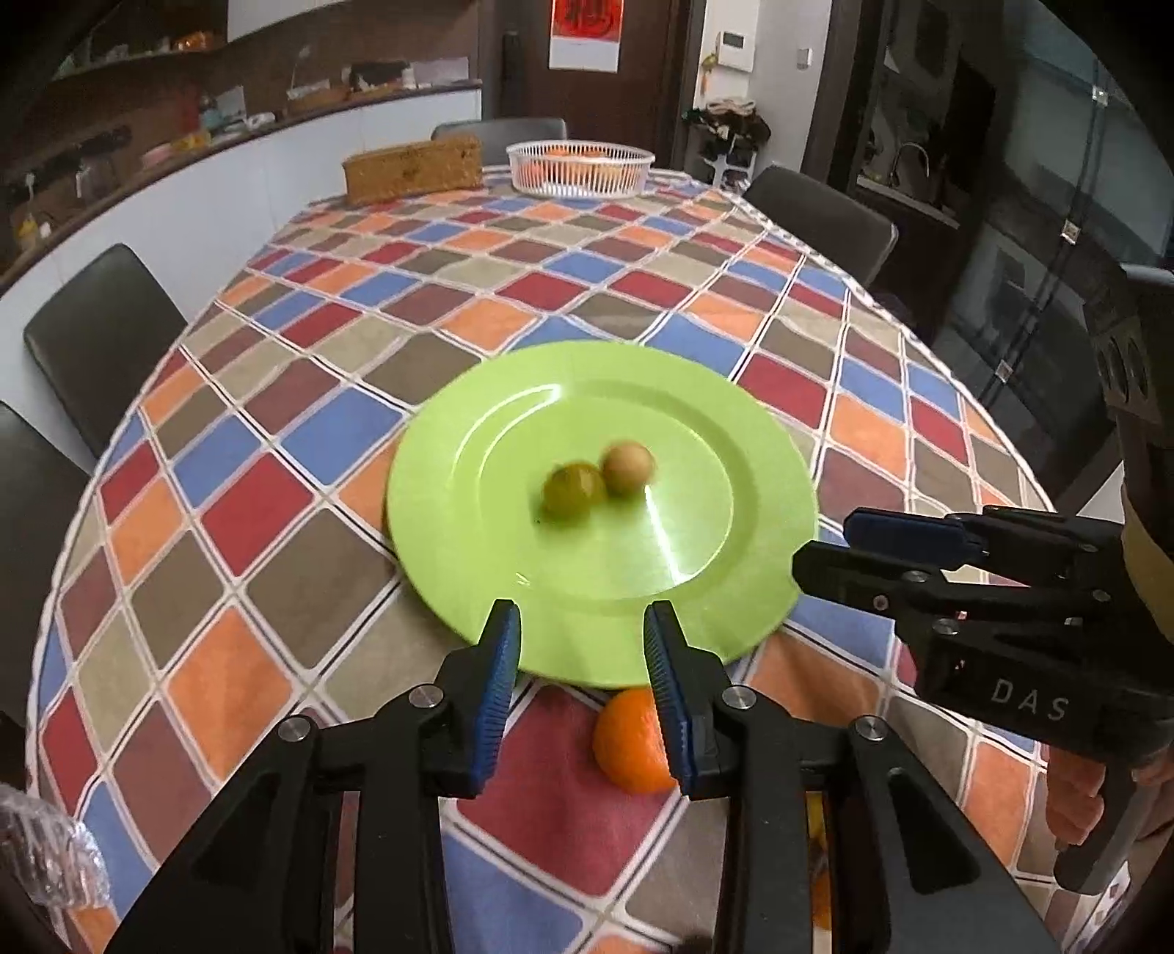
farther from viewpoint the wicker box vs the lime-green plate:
The wicker box.
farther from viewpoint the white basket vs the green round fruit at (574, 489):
The white basket.
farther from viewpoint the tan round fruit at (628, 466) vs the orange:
The tan round fruit.
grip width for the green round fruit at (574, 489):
3.0 centimetres.
